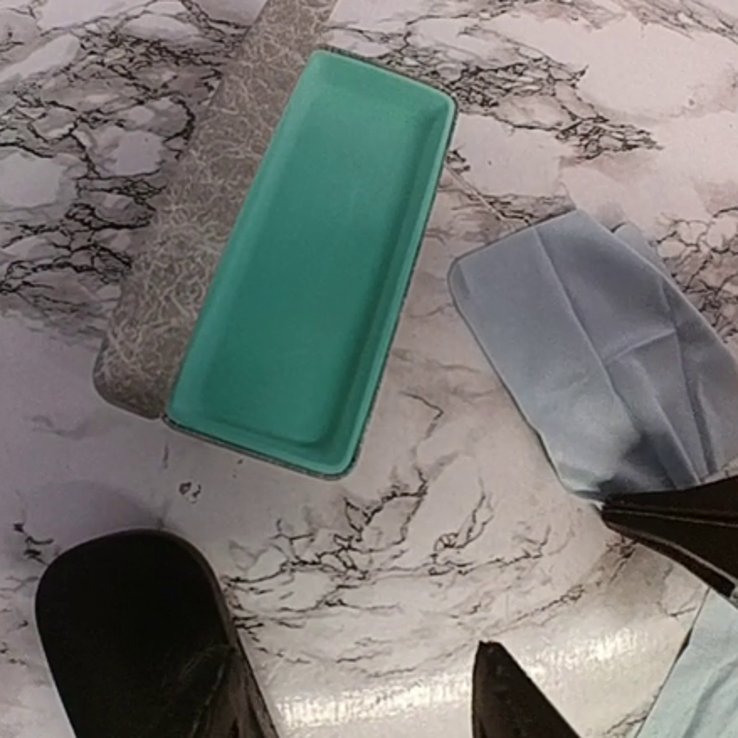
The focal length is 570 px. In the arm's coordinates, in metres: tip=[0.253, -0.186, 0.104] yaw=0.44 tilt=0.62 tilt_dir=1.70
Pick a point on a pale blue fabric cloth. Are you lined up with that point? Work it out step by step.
Pale blue fabric cloth: pixel (587, 357)
Going straight down, the gripper lands at: (300, 575)
Offset right in the picture ≈ 0.119 m
Offset up in the picture ≈ 0.079 m
Picture right, in the arm's axes = (cos(yaw), sin(yaw)) = (cos(0.44), sin(0.44)) = (0.905, 0.426)
Picture up, in the arm's axes = (-sin(yaw), cos(yaw)) = (-0.426, 0.905)
Move = offset right × picture right + offset up × picture up = 0.119 × (0.905, 0.426) + 0.079 × (-0.426, 0.905) = (0.074, 0.122) m
Goal = tip + move = (0.253, -0.186) + (0.074, 0.122) = (0.327, -0.064) m
Length of the move = √(0.074² + 0.122²) = 0.143 m
Lined up (within 0.02 m)? 0.143 ≥ 0.02, so no
